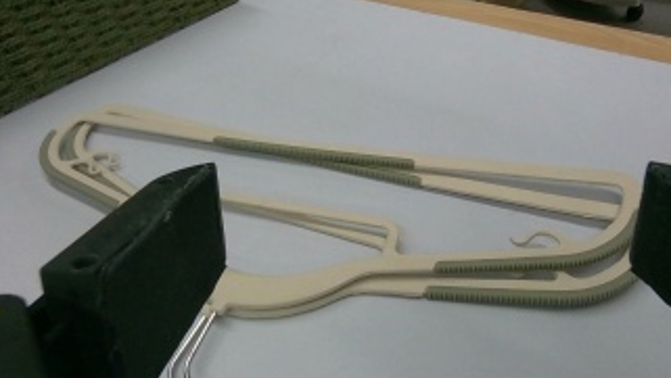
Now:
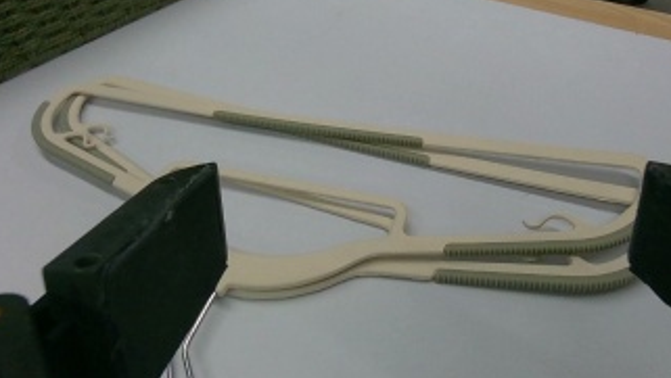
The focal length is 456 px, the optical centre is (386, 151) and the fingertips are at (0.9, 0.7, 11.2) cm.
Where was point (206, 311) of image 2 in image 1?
[206, 330]
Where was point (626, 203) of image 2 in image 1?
[609, 219]
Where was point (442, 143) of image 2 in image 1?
[433, 164]
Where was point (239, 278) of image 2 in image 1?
[237, 298]
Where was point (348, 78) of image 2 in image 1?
[342, 103]
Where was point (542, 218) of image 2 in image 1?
[528, 235]
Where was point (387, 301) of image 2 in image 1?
[380, 318]
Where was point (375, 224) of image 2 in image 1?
[368, 243]
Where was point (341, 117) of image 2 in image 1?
[336, 141]
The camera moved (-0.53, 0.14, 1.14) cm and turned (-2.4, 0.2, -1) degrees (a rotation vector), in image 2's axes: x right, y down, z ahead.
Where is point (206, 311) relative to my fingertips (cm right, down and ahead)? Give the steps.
Match in image 1: (206, 330)
Lens distortion: small
With the camera's turn undone = (206, 330) rotated by (2.4, -0.2, 1) degrees = (204, 305)
Disparity in y = 305 - 311 = -6 px, too small to triangulate
Estimated depth ≈ 20.9 cm
Right of the camera = (x - centre x) · depth / focal length = (206 - 386) · 20.9 / 456 = -8.2 cm
Down from the camera = (y - centre y) · depth / focal length = (311 - 151) · 20.9 / 456 = 7.3 cm
From the fingertips = (right, down, depth) - fingertips = (-8.2, 7.3, 20.9) - (0.9, 0.7, 11.2) = (-9.1, 6.6, 9.7) cm
Would closing now pinch that exact spot? no
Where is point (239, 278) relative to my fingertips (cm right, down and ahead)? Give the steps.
Match in image 1: (237, 298)
Lens distortion: small
With the camera's turn undone = (237, 298) rotated by (2.4, -0.2, 1) degrees = (235, 275)
Disparity in x = 235 - 239 = -4 px, too small to triangulate
Estimated depth ≈ 22.3 cm
Right of the camera = (x - centre x) · depth / focal length = (239 - 386) · 22.3 / 456 = -7.2 cm
Down from the camera = (y - centre y) · depth / focal length = (278 - 151) · 22.3 / 456 = 6.2 cm
From the fingertips = (right, down, depth) - fingertips = (-7.2, 6.2, 22.3) - (0.9, 0.7, 11.2) = (-8.1, 5.5, 11.1) cm
Would closing now pinch that exact spot? no
